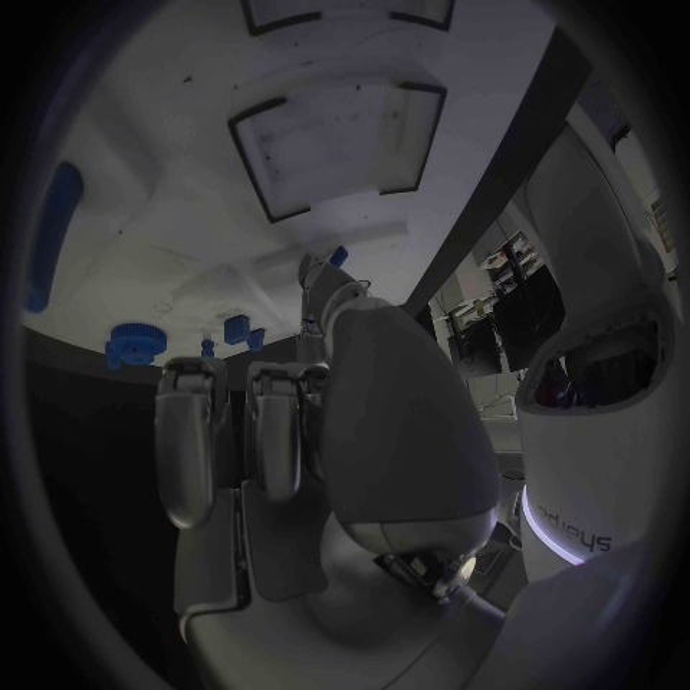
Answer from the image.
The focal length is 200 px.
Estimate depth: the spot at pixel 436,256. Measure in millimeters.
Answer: 181 mm
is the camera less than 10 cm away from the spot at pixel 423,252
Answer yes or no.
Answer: No
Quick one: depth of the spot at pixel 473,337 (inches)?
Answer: 55.2 in
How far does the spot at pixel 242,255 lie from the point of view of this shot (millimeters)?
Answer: 109 mm
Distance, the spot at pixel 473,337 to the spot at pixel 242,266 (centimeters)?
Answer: 175.1 cm
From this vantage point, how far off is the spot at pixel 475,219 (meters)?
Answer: 0.133 m
